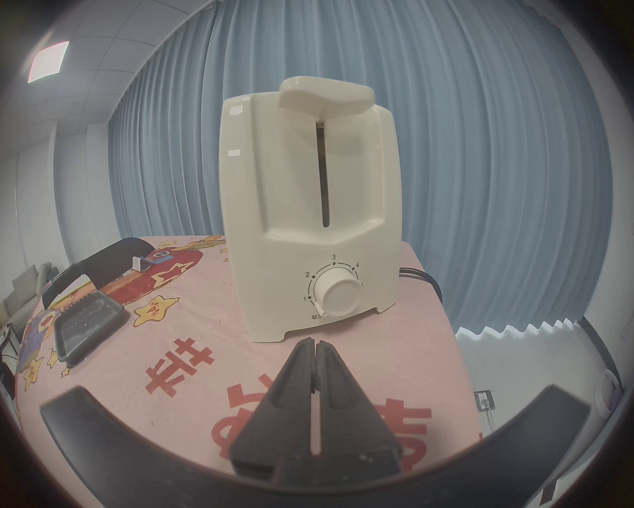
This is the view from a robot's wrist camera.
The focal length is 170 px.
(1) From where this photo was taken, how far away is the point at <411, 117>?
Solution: about 56.1 cm
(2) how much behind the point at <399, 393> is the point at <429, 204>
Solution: about 60.8 cm
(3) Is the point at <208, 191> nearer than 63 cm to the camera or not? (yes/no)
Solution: no
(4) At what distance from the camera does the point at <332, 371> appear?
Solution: about 6.6 cm
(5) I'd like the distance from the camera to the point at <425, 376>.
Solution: about 8.0 cm
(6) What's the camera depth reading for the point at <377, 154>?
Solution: about 9.4 cm
